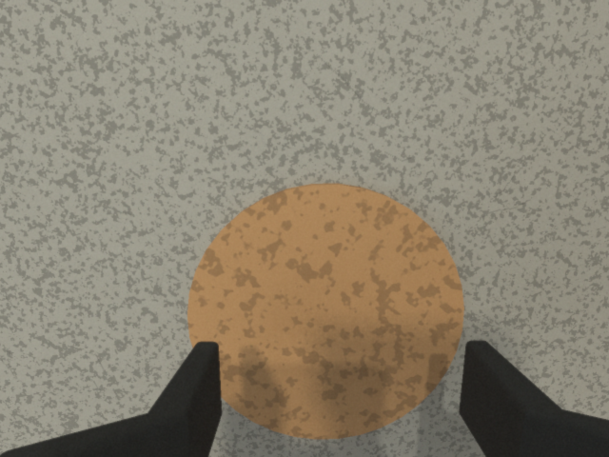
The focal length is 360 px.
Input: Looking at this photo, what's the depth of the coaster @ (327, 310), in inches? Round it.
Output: 4 in.
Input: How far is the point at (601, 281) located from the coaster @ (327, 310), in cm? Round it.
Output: 9 cm.
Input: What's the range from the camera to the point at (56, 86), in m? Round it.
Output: 0.10 m.
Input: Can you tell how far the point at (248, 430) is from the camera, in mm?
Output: 126 mm.
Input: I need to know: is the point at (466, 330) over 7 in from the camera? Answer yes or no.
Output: No.
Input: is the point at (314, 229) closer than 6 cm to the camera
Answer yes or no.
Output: No.
